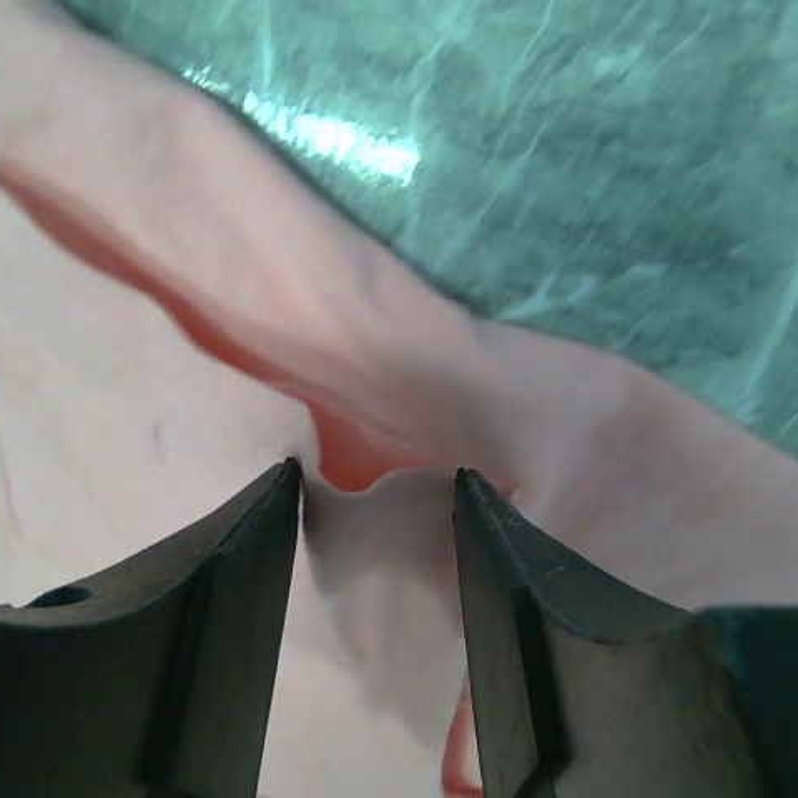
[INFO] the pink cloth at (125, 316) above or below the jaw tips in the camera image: above
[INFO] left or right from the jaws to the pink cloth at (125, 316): left
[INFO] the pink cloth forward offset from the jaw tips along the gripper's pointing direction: 3.7 centimeters
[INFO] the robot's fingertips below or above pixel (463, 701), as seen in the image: above
